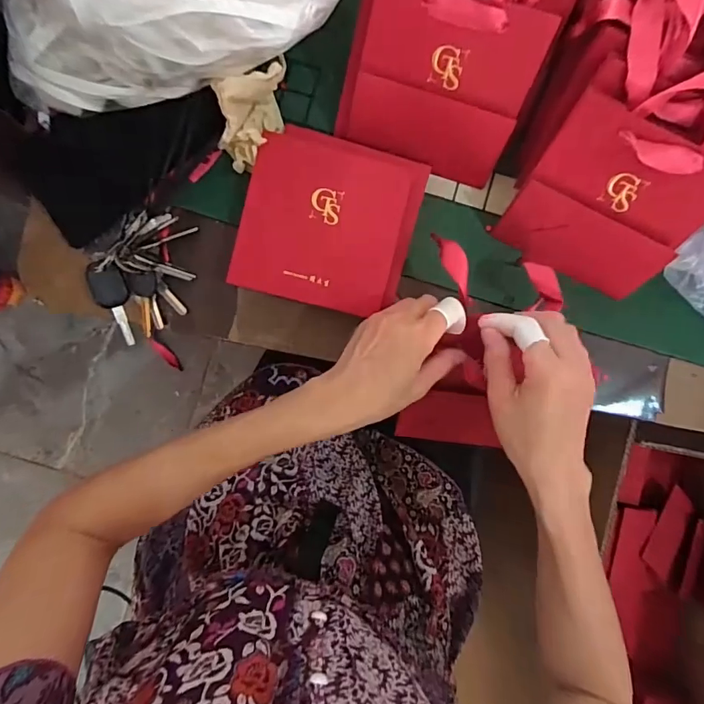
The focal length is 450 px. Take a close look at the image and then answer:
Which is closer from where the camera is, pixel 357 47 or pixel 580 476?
pixel 580 476

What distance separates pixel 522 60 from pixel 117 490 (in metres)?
0.45

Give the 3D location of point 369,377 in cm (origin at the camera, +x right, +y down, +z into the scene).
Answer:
(1.3, 1.9, 33.7)

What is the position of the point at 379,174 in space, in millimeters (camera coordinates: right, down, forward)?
(25, -162, 413)

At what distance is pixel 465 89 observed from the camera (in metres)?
0.38

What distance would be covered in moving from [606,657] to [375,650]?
0.619ft

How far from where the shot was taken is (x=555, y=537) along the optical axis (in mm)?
339

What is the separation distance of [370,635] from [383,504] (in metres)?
0.16

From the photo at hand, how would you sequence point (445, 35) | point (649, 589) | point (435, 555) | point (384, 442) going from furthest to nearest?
point (649, 589) > point (384, 442) > point (435, 555) > point (445, 35)

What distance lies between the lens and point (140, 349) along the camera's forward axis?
2.999 feet

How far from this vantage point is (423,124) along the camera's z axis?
1.326ft

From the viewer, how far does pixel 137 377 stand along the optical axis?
916 millimetres

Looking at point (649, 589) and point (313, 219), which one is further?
point (649, 589)

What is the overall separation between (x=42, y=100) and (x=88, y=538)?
351mm

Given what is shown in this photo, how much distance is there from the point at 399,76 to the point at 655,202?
0.23 m

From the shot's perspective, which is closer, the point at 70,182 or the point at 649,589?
the point at 70,182

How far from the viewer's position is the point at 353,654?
342 mm

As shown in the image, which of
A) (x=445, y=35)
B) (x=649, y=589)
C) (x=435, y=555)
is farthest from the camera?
(x=649, y=589)

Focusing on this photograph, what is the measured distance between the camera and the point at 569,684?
37.6cm

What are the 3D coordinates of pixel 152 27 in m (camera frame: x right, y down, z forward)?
(-0.141, -0.229, 0.319)

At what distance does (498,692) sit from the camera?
2.441 feet

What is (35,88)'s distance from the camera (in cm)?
37.0

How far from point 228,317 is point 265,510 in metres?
0.21
